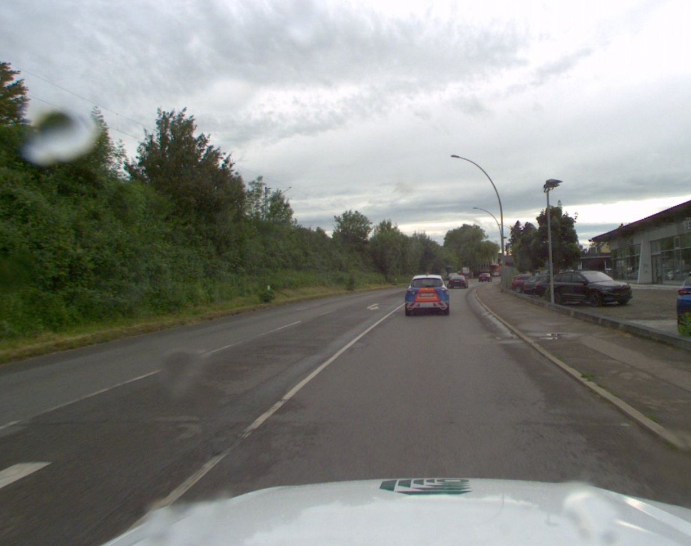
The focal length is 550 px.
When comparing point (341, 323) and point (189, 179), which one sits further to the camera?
point (189, 179)

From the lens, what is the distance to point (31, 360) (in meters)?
12.4

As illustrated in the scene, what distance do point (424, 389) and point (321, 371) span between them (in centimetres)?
209

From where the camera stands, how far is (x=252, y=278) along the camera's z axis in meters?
33.6

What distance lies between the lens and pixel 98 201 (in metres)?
21.4

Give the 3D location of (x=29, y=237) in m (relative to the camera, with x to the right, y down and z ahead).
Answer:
(-8.91, -1.02, 17.13)

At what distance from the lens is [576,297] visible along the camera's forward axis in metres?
24.1

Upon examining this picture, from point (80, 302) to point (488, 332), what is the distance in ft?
40.5

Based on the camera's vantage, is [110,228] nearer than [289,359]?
No

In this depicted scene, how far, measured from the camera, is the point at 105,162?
23.5 metres

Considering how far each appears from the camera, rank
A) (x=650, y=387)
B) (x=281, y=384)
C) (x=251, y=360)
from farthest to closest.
(x=251, y=360) > (x=281, y=384) > (x=650, y=387)

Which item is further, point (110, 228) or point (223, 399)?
point (110, 228)

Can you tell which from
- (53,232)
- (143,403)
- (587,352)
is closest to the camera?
(143,403)

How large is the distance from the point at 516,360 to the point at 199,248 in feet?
72.8

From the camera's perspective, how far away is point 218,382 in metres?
8.14

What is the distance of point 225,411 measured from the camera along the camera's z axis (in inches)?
249

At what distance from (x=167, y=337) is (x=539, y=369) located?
34.8ft

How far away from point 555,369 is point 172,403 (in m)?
5.47

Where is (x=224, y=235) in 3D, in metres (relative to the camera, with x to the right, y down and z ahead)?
(-6.50, -2.06, 31.75)

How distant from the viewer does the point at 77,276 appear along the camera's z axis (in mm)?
18405

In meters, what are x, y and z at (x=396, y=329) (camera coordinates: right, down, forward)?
(1.51, 1.54, 15.06)

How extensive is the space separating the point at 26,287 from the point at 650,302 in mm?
22449

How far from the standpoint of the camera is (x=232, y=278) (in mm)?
29840
